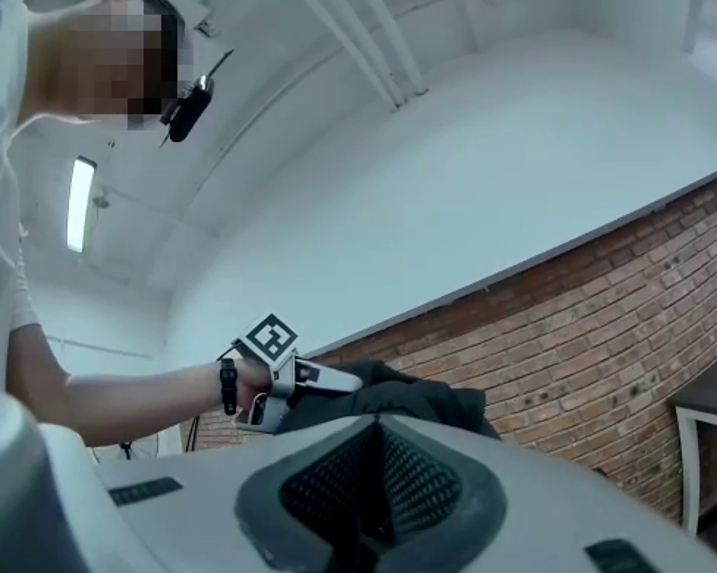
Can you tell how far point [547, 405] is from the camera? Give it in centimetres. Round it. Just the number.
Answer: 54
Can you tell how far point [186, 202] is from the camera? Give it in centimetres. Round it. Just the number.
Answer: 187
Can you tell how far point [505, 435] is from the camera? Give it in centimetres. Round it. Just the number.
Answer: 58
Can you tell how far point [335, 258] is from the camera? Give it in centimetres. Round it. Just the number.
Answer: 114
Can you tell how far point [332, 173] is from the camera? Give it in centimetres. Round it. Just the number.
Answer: 140
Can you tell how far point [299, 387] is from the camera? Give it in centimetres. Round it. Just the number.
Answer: 29
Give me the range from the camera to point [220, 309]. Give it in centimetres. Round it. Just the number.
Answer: 175
